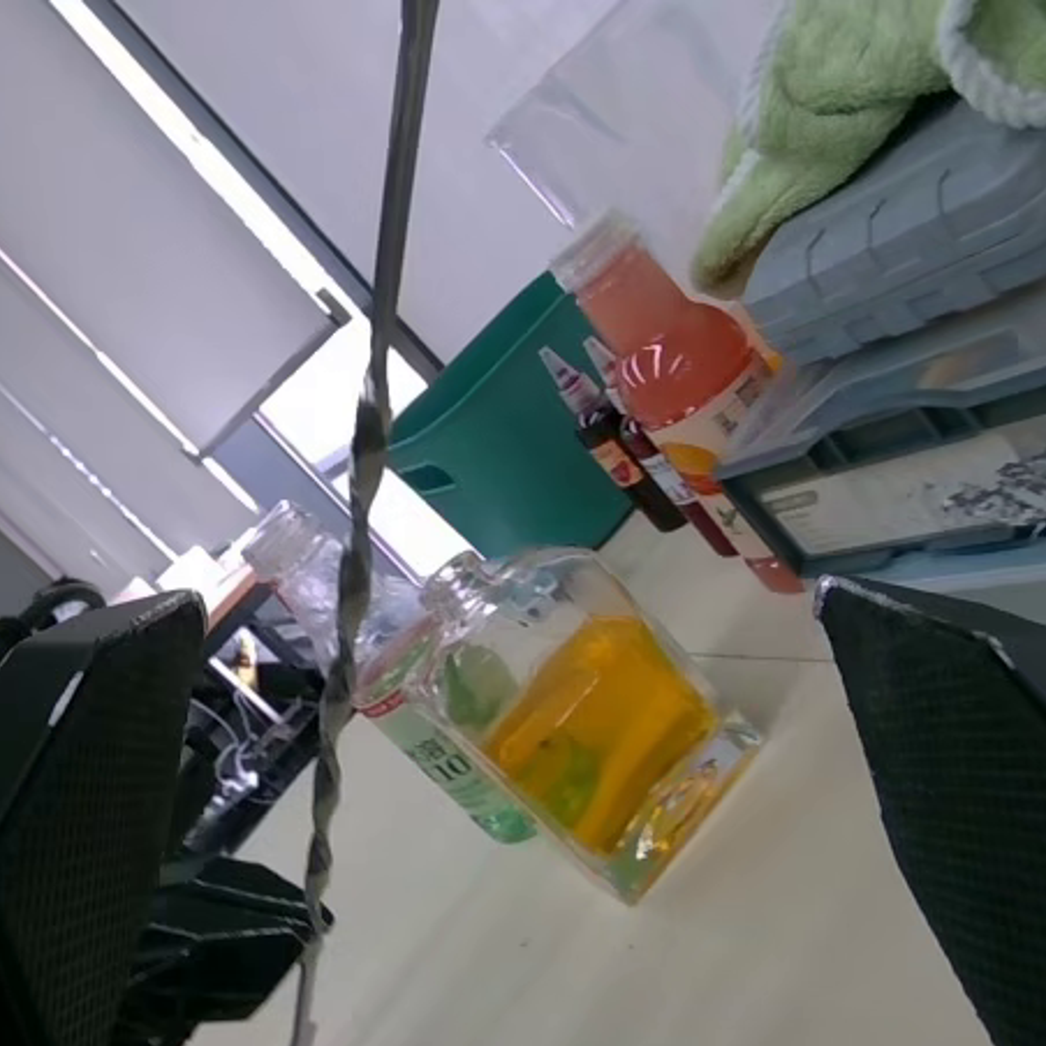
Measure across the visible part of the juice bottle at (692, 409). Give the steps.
Physical span: about 6.1 cm
Endpoints: (652, 441), (762, 356)
Apparent span = sqrt((762 - 652)^2 + (441 - 356)^2) = 139 px
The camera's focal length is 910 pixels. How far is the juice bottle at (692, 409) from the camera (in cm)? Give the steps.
Distance = focal length * physical span / apparent span = 910 * 6.1 / 139 = 39.9 cm
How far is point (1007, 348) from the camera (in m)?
0.282
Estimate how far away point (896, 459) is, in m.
0.311
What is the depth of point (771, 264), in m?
0.358
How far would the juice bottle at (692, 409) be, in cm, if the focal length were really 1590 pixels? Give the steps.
Distance = focal length * physical span / apparent span = 1590 * 6.1 / 139 = 69.8 cm
